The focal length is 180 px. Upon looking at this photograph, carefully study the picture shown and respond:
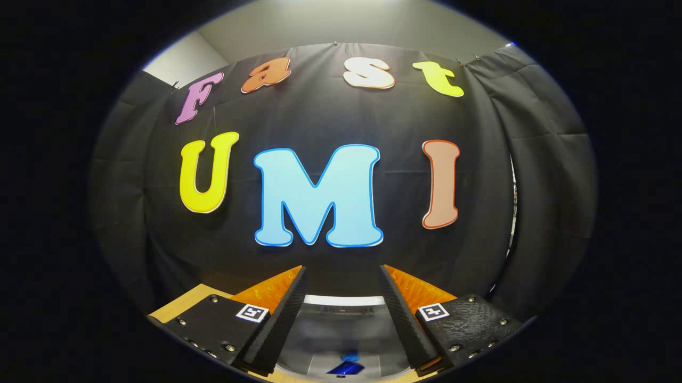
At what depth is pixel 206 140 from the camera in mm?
431

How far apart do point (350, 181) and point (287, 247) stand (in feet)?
0.865

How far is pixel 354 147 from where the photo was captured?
0.419 meters

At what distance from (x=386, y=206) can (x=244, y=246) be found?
1.438ft

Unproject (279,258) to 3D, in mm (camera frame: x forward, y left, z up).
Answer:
(436, 180, -201)

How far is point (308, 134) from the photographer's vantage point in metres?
0.430

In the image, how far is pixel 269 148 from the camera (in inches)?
16.95

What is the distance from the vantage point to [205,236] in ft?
1.436

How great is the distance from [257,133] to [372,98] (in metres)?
0.372

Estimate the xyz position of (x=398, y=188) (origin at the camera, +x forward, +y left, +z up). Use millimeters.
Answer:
(426, -146, 25)

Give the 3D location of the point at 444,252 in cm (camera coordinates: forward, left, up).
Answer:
(45.9, -33.6, -20.8)

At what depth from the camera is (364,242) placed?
1.345ft

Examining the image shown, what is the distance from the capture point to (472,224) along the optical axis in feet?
1.475

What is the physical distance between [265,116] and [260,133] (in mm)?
70

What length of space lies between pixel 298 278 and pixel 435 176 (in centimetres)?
45.6

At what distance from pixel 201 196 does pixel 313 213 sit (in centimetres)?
40.8

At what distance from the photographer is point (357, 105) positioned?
1.417 ft

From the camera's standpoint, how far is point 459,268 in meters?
0.463
